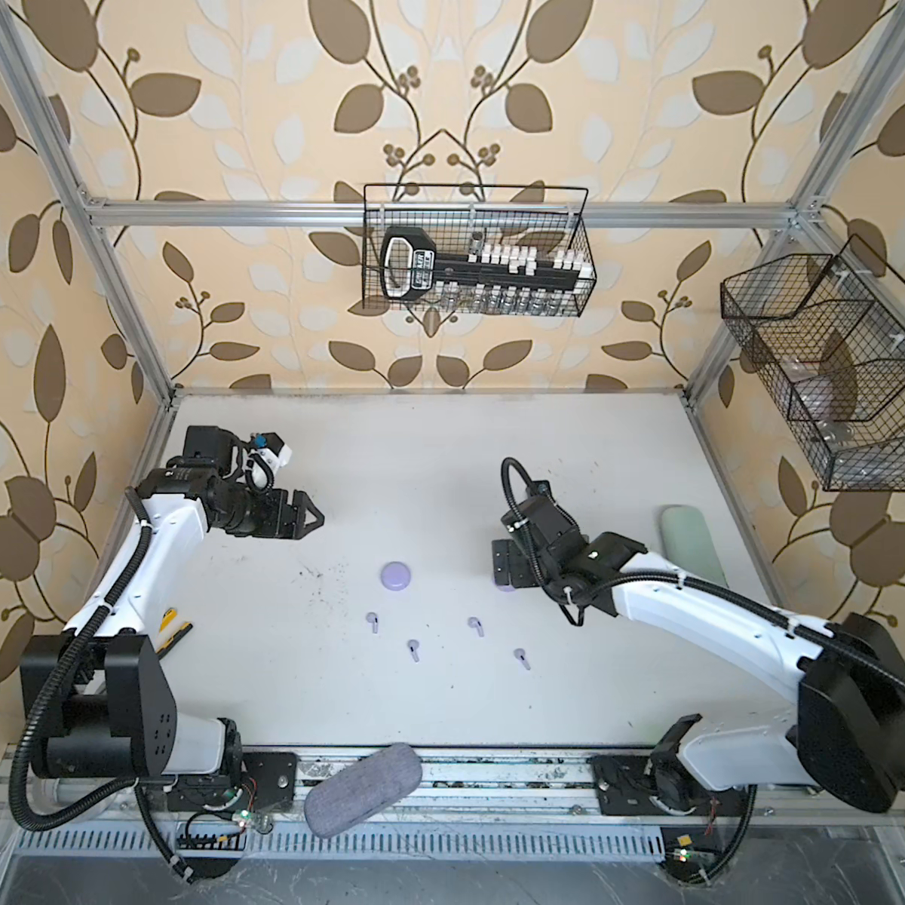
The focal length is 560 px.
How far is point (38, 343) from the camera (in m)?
0.85
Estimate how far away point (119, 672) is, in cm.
41.7
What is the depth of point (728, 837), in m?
0.71
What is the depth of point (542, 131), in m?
0.85
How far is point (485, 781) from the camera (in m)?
0.76
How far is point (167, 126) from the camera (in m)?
0.85
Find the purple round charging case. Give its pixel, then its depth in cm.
(395, 575), 94.1 cm
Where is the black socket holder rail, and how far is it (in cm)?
(413, 266), 85.0 cm
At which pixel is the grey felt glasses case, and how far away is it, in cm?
(386, 774), 72.8 cm
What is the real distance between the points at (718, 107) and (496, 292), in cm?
41.4
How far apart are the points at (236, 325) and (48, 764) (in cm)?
85.5
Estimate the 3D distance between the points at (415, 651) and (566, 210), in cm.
75.6
